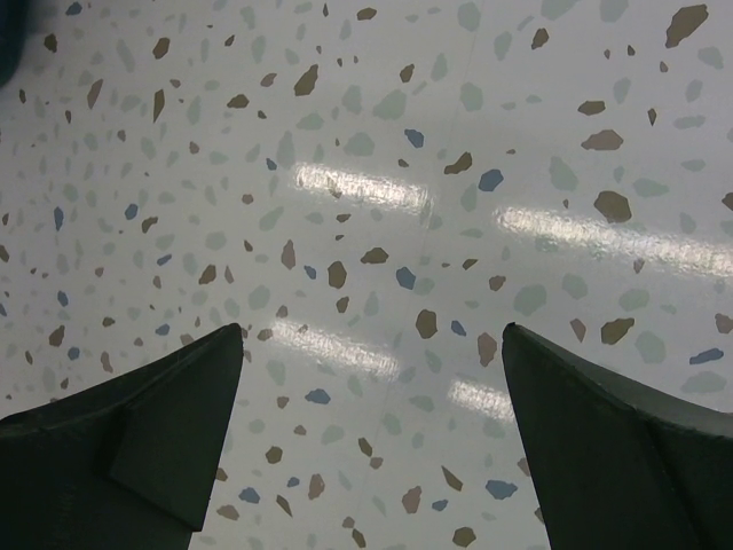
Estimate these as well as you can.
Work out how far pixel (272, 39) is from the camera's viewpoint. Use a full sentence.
In camera coordinates, pixel (272, 39) has a depth of 0.325 m.
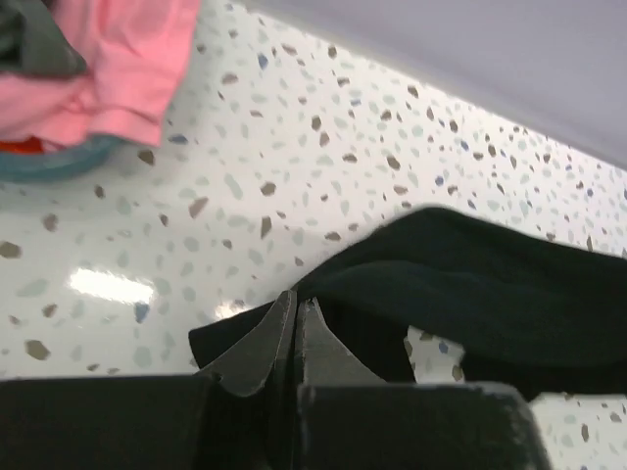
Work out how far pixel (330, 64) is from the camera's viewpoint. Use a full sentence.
In camera coordinates, pixel (330, 64) has a depth of 0.509 m.
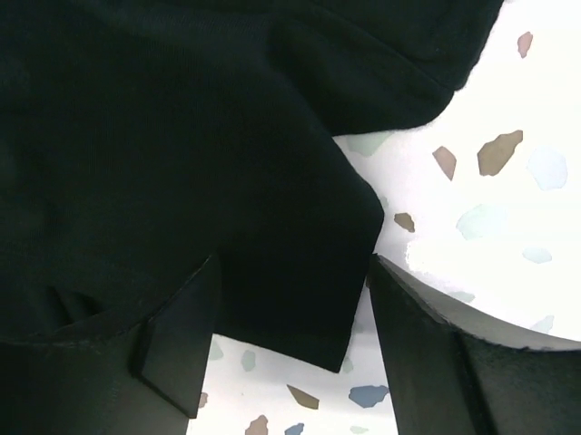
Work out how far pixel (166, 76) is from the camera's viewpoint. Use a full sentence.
In camera coordinates, pixel (166, 76) has a depth of 0.130 m.
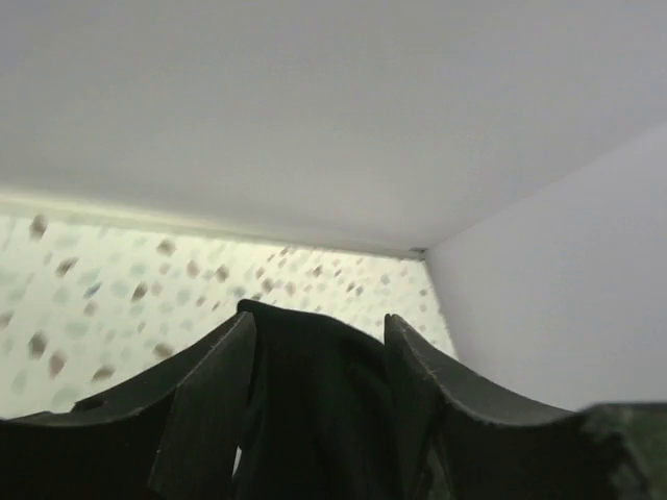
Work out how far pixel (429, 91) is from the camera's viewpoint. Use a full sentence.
In camera coordinates, pixel (429, 91) has a depth of 0.451 m.
